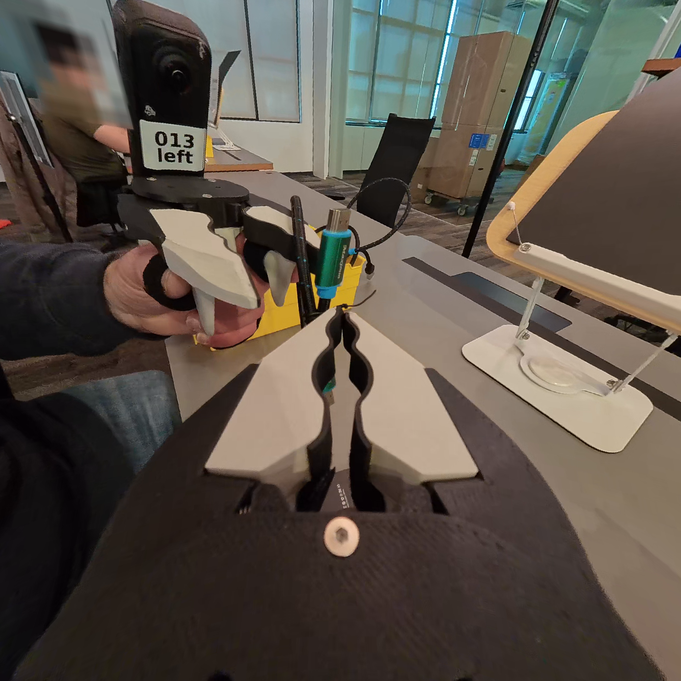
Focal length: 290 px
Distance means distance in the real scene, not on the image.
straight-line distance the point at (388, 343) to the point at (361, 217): 1.077 metres
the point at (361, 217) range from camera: 1.077 metres
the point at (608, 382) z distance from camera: 0.403 metres
